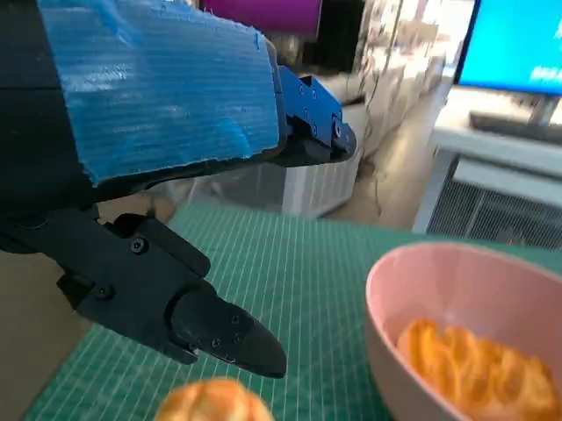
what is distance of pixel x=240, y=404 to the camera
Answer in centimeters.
Roughly 20.7 centimeters.
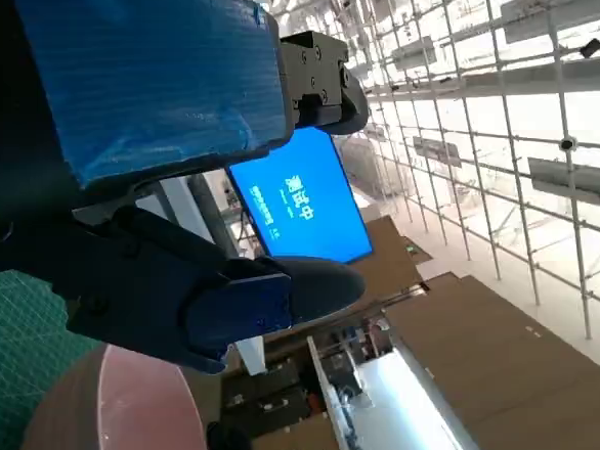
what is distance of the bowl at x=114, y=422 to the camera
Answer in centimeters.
Roughly 32.3 centimeters.
